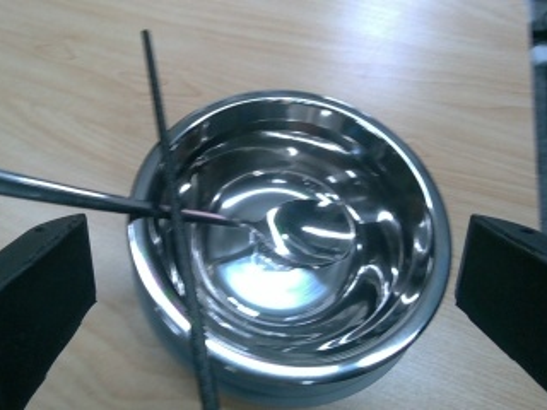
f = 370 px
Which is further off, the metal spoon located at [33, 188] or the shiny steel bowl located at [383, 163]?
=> The shiny steel bowl
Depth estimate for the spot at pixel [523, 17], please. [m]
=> About 0.330 m
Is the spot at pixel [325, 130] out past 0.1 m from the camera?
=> Yes
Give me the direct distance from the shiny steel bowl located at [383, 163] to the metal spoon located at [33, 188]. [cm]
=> About 15.3 cm
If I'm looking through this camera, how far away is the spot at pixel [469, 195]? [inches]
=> About 9.3 in
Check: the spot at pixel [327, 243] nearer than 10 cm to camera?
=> No
